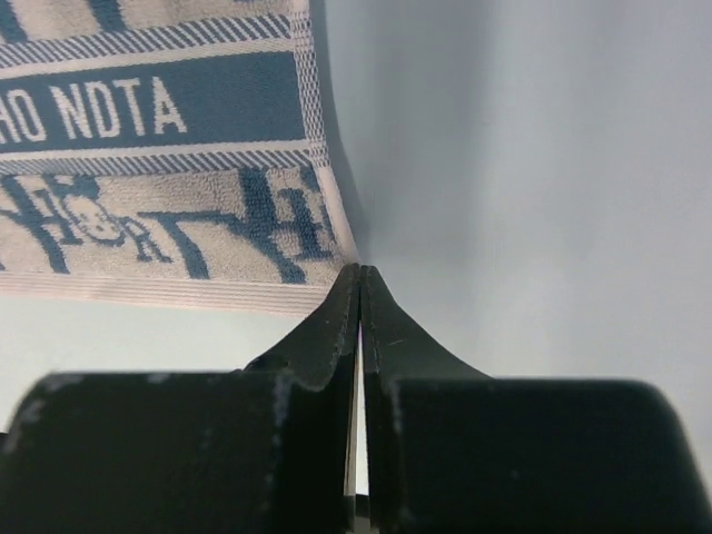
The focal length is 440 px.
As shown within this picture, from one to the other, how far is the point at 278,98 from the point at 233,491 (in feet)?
0.437

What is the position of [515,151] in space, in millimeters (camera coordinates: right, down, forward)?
(53, -36, 136)

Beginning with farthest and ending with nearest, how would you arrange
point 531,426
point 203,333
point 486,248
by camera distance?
point 203,333
point 486,248
point 531,426

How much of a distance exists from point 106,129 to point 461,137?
0.130 meters

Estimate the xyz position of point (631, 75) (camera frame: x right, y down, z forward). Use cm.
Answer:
(8.2, -5.5, 11.9)

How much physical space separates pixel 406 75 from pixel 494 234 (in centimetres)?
6.2

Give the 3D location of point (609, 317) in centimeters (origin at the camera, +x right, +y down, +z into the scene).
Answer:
(9.7, 2.0, 15.7)

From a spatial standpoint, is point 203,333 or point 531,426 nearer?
point 531,426

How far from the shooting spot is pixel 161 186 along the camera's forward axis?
167 millimetres

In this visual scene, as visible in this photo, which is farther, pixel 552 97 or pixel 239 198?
pixel 239 198

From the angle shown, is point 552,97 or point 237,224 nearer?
point 552,97

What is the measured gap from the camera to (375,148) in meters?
0.146

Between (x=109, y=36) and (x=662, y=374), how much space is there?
0.240m

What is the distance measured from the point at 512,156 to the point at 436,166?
0.081 ft

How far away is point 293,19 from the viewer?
12.9 centimetres

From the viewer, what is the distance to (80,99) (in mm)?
156

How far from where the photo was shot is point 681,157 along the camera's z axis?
12.6 cm

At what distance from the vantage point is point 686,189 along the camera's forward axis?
129 mm

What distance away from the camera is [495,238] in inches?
5.99

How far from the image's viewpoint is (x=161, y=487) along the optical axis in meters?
0.030

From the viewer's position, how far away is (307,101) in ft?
0.461

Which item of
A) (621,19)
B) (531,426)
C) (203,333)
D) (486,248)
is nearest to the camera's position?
(531,426)

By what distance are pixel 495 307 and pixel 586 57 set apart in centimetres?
9.1
